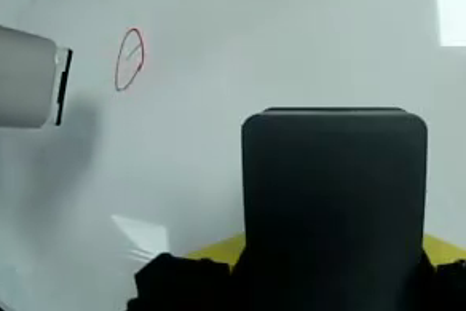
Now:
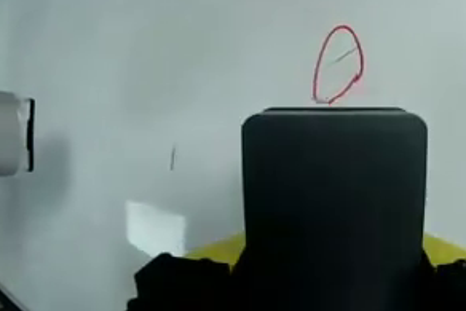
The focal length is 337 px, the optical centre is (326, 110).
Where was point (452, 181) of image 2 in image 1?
[209, 143]
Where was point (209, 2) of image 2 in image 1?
[64, 26]
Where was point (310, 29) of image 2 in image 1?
[114, 35]
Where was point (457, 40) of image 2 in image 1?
[209, 22]
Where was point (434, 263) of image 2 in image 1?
on the gripper
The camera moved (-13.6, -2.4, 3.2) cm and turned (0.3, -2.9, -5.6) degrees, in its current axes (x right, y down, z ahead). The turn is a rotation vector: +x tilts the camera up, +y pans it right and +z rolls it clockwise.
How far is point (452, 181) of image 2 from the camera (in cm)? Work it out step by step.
Match in image 1: (209, 143)
Lens distortion: too large to triangulate
Depth ≈ 17.6 cm
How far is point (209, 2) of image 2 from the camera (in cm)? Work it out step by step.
Match in image 1: (64, 26)
Lens distortion: too large to triangulate
Depth ≈ 20.6 cm
